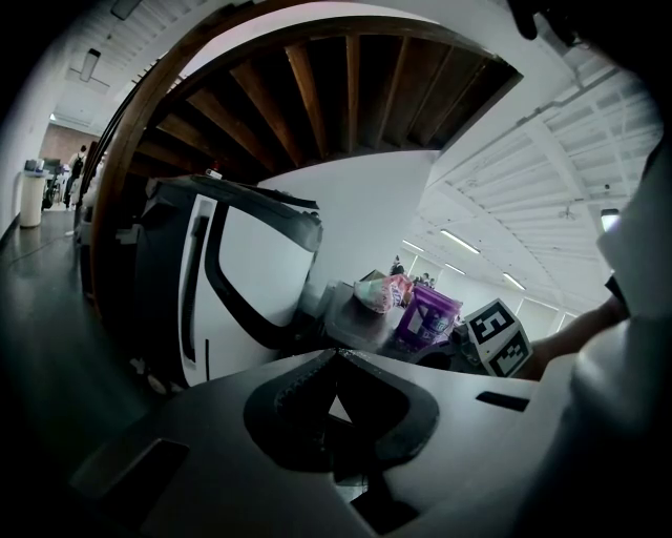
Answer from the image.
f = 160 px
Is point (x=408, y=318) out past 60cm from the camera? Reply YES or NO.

NO

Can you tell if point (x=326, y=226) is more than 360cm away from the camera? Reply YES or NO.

NO

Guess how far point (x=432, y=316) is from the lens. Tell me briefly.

The depth is 40cm.

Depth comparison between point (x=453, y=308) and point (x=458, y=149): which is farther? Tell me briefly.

It would be point (x=458, y=149).

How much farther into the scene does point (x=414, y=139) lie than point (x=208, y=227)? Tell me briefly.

The gap is 94cm.

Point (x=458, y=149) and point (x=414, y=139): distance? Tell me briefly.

It's about 47cm.

